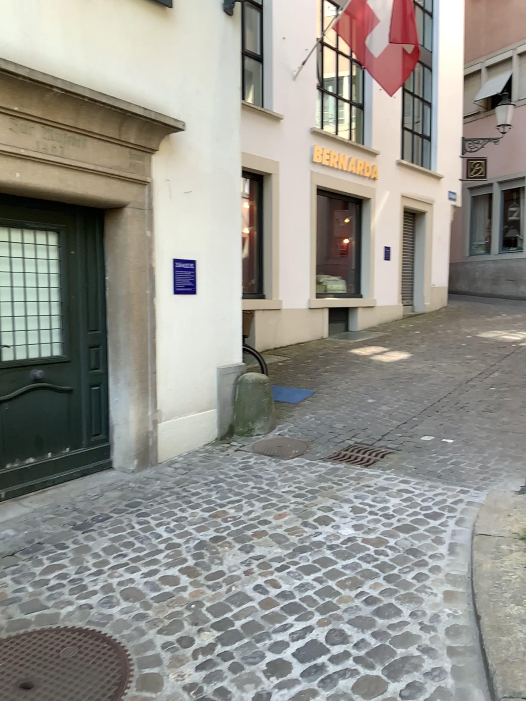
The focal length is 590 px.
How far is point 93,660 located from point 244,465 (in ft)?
7.70

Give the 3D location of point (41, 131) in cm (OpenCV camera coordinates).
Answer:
(-134, -131, 354)

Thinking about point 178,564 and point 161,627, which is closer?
point 161,627

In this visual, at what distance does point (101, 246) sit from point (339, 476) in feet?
7.84

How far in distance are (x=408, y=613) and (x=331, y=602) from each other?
0.32 metres

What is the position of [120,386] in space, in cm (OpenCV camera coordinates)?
(-106, 28, 434)

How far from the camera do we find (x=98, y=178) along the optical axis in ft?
12.9

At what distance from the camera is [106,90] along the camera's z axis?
3.82 meters

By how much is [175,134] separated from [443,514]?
330 cm

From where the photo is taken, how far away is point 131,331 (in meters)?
4.31

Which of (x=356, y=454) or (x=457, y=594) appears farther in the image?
(x=356, y=454)

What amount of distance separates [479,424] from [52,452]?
11.2 ft

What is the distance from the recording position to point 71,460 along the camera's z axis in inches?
165

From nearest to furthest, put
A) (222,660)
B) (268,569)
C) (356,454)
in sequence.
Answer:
(222,660) → (268,569) → (356,454)

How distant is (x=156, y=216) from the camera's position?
443 centimetres

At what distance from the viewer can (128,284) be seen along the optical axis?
4262mm

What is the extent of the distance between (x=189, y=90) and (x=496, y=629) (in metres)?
4.26

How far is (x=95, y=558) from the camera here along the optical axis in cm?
298

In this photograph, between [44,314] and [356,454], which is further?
[356,454]

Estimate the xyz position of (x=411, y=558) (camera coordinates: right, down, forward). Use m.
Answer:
(0.71, 1.01, 2.83)

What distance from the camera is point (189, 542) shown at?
3127 millimetres

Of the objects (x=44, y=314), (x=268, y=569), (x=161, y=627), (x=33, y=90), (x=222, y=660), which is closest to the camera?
(x=222, y=660)

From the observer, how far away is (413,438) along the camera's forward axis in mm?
4816
